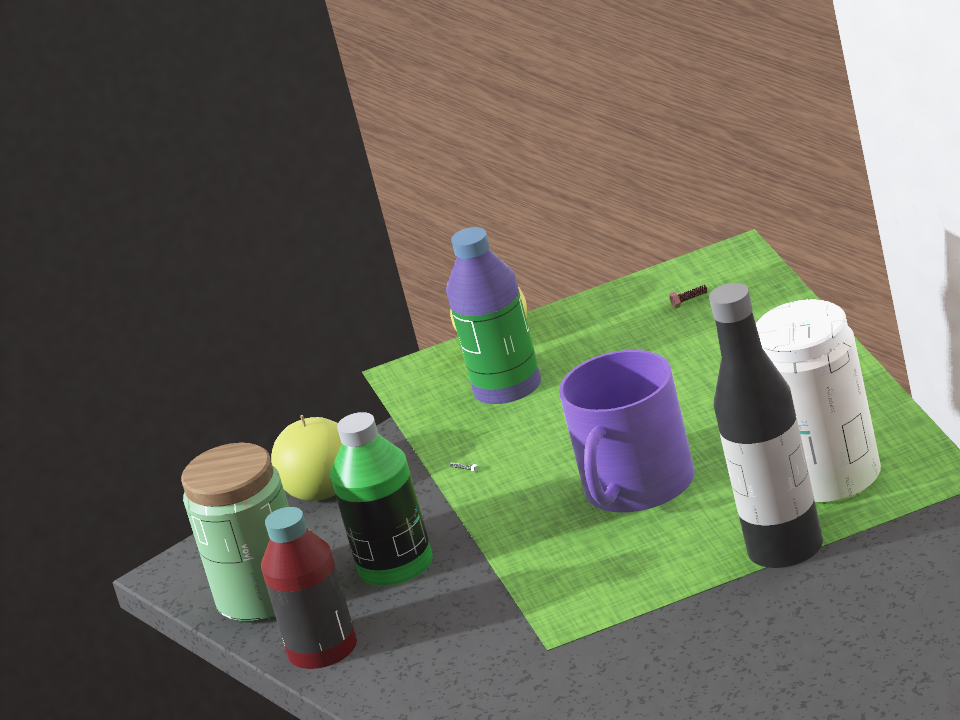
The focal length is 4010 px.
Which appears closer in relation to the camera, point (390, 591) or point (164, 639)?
point (390, 591)

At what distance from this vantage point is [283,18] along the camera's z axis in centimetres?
368.5

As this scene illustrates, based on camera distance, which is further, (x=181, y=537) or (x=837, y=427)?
(x=181, y=537)

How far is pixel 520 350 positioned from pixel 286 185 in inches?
17.27

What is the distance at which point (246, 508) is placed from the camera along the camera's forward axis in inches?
123.80

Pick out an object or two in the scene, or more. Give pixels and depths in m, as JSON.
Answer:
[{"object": "bottle", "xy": [490, 322], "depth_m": 3.368}]

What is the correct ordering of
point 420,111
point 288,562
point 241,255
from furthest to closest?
1. point 420,111
2. point 241,255
3. point 288,562

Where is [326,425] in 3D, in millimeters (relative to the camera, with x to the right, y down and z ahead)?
(-127, 54, 3319)

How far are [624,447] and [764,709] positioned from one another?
318 mm

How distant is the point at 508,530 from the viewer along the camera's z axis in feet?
10.609

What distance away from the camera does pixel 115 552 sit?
3743mm

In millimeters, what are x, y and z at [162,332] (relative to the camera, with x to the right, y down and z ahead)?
(-293, -25, 3704)

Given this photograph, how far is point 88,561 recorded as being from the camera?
3728mm

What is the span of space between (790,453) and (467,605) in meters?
0.292

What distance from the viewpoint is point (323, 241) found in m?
3.786

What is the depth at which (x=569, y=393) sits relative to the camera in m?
3.231

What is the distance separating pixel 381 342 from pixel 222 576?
71.8cm

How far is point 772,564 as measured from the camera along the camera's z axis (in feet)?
10.170
